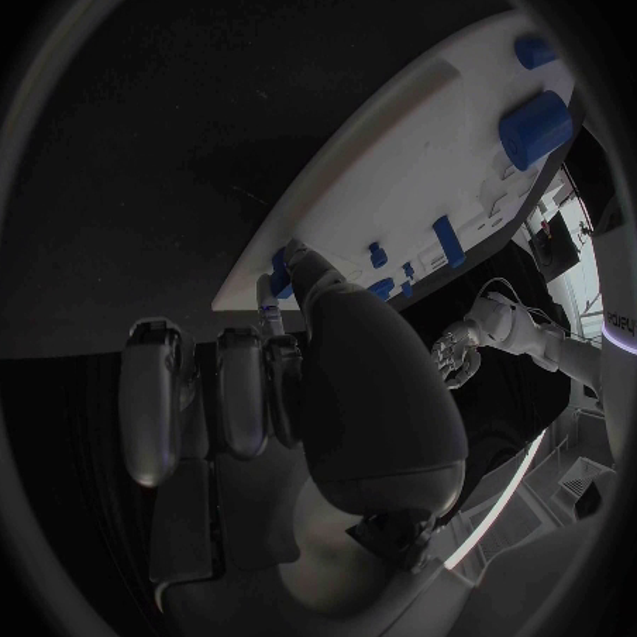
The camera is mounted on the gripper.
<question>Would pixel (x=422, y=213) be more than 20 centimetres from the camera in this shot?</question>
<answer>No</answer>
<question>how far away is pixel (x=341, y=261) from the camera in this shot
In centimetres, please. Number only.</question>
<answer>18.0</answer>
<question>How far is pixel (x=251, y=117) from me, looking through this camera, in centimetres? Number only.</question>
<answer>6.0</answer>
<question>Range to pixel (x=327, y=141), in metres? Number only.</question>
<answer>0.083</answer>
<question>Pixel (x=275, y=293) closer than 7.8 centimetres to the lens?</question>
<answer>No</answer>
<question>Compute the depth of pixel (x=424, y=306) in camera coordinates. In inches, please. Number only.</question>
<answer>34.6</answer>
